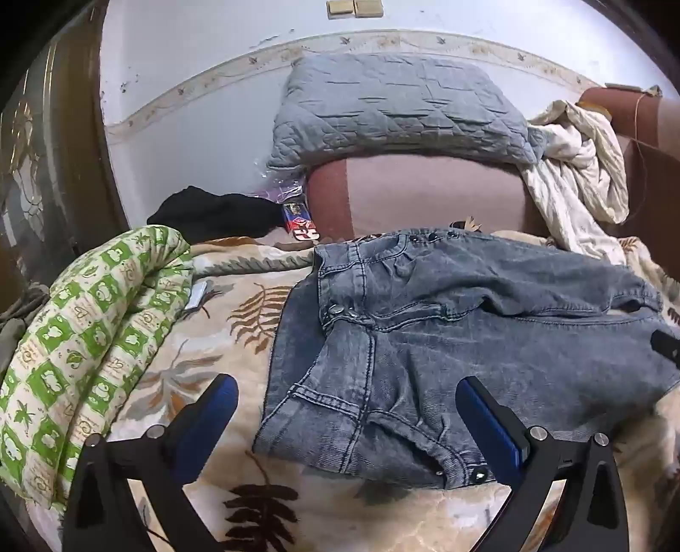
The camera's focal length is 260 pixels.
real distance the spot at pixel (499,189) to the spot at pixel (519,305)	0.350 m
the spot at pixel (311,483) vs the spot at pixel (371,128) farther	The spot at pixel (371,128)
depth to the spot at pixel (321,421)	0.171 m
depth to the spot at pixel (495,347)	0.234 m
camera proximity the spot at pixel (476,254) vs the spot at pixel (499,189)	The spot at pixel (476,254)
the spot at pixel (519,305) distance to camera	0.262 m
